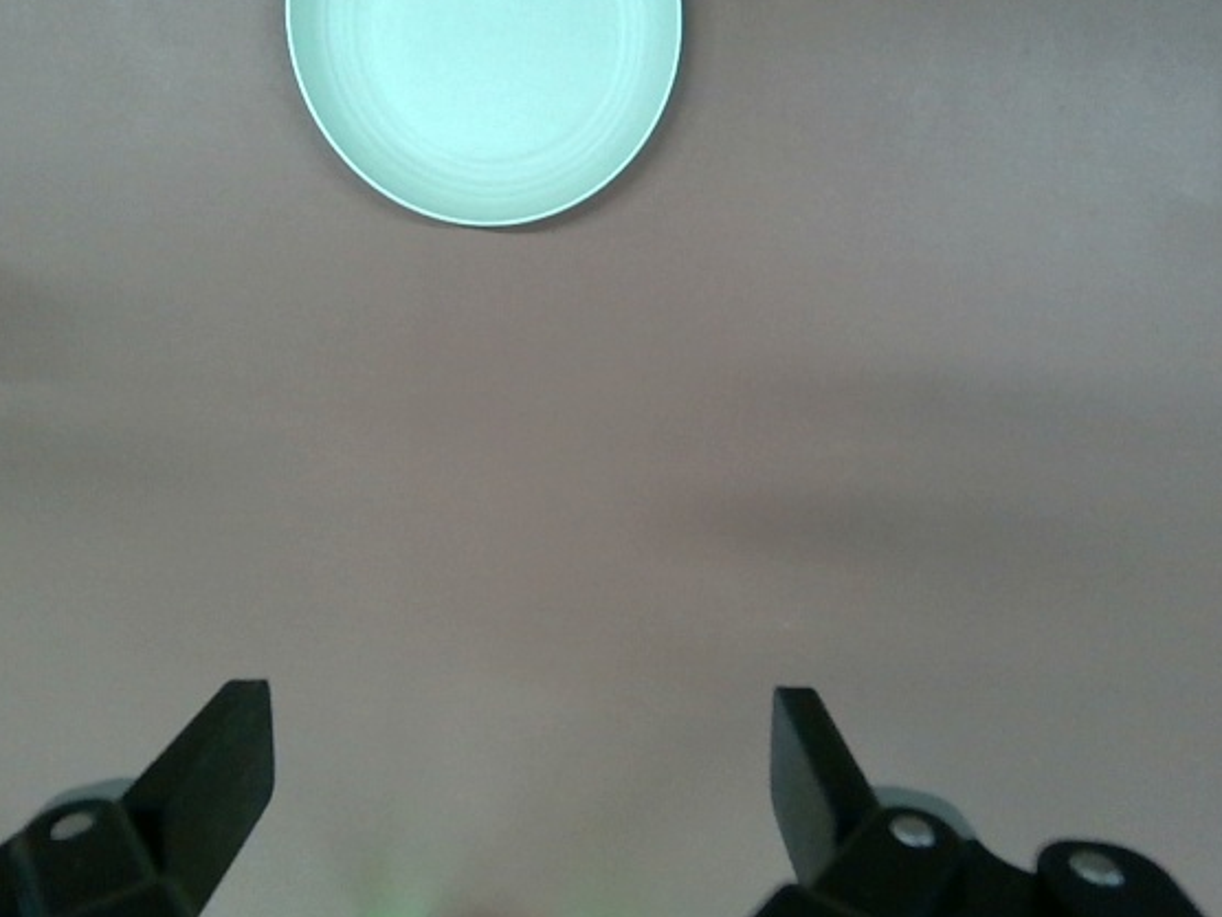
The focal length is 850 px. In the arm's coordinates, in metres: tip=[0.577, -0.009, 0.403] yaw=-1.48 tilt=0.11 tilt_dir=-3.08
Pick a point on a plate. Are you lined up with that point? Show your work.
Plate: at (484, 12)
Where the gripper would land: (564, 347)
Offset right in the image: about -0.045 m
Offset up in the image: about 0.203 m
Image right, in the arm's axes = (cos(yaw), sin(yaw)) = (cos(-1.48), sin(-1.48)) = (0.091, -0.996)
Image up, in the arm's axes = (-sin(yaw), cos(yaw)) = (0.996, 0.091)
Move = offset right * image right + offset up * image up = -0.045 * (0.091, -0.996) + 0.203 * (0.996, 0.091) = (0.198, 0.063) m
Target = tip + move = (0.577, -0.009) + (0.198, 0.063) = (0.775, 0.054) m
Distance to move = sqrt(0.198^2 + 0.063^2) = 0.208 m
Lined up (within 0.02 m)? 0.208 >= 0.02, so no
